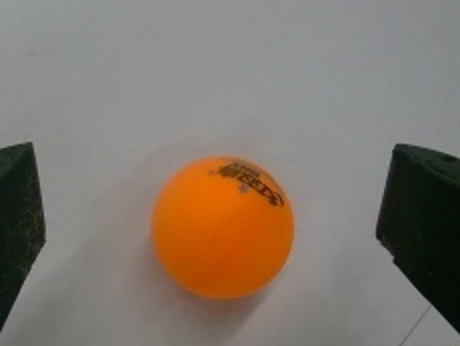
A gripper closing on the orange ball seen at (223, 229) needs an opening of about 0.038m.
